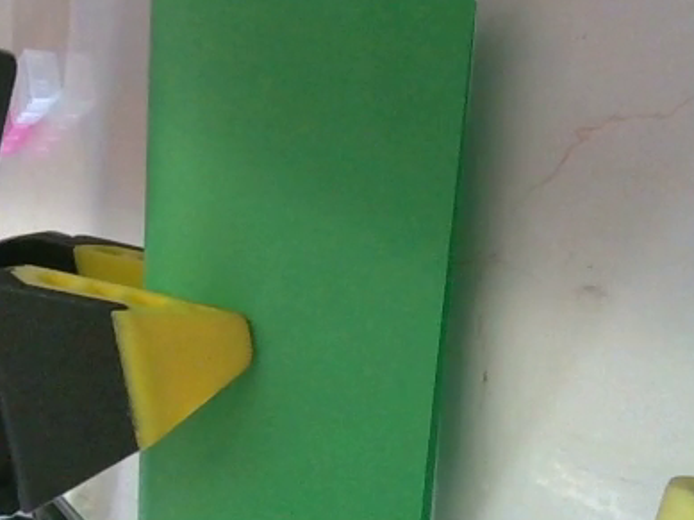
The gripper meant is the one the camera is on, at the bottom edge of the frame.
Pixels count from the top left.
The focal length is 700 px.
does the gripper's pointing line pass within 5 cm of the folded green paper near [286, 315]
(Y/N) Y
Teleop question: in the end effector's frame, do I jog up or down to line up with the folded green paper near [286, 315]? down
